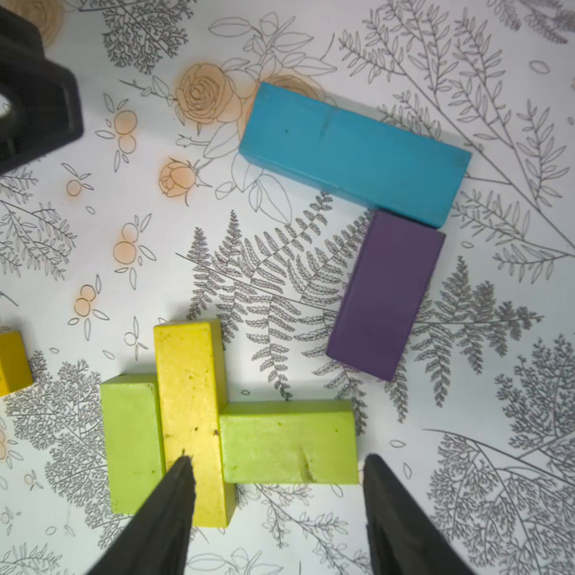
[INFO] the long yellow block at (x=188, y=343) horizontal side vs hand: left
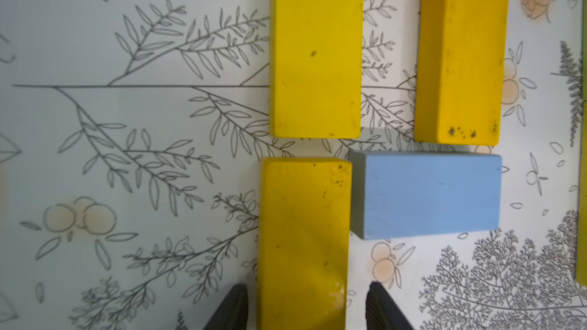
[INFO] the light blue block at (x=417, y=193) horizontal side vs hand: right
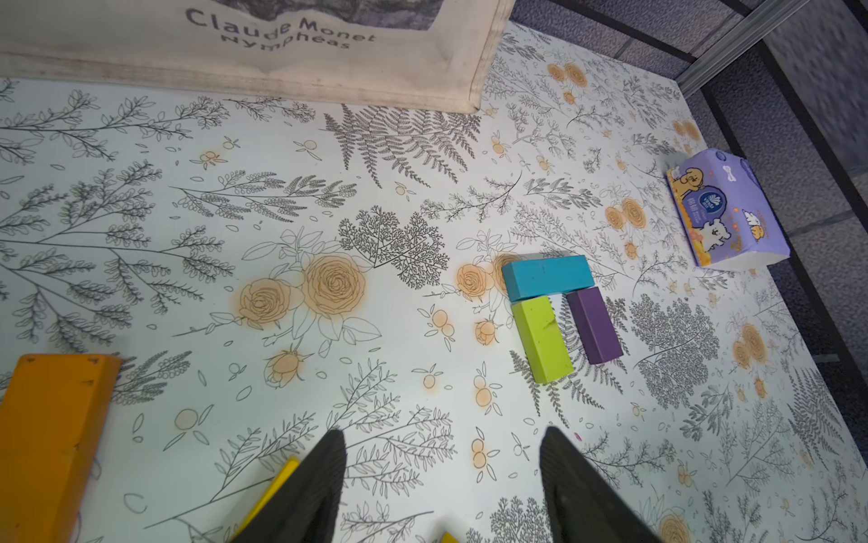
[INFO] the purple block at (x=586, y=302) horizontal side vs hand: right
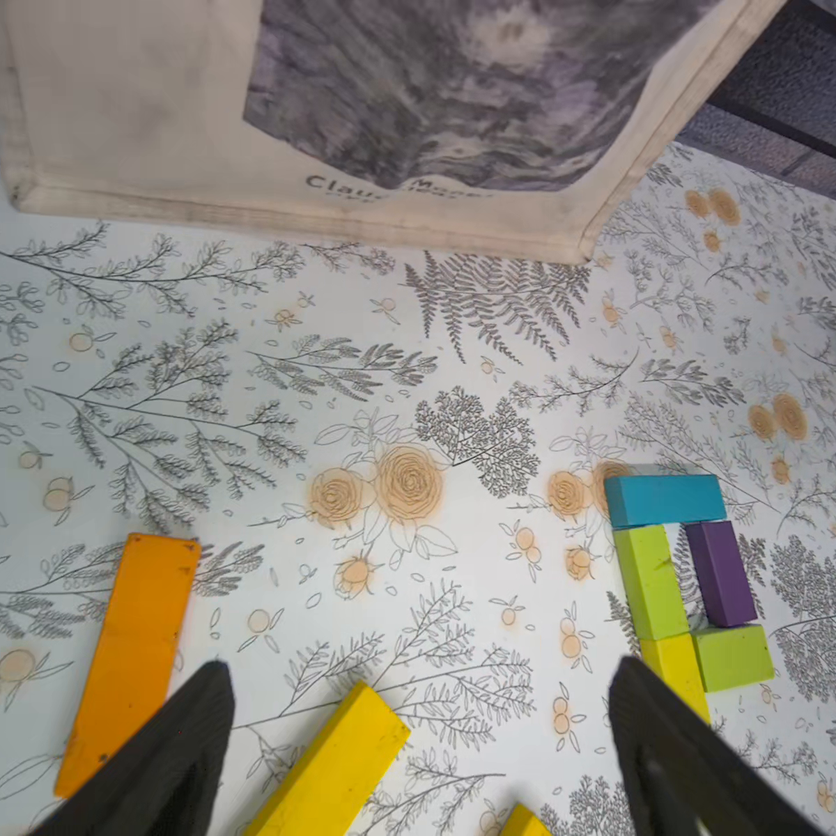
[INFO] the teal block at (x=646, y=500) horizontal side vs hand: right
